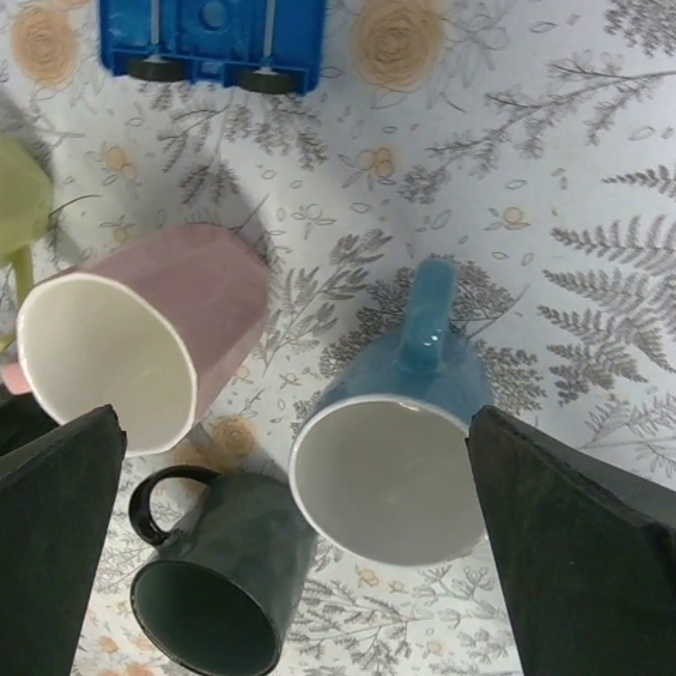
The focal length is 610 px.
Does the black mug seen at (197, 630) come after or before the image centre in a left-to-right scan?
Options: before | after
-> before
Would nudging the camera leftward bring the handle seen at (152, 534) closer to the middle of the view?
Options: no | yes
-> yes
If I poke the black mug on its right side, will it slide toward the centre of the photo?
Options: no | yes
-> no
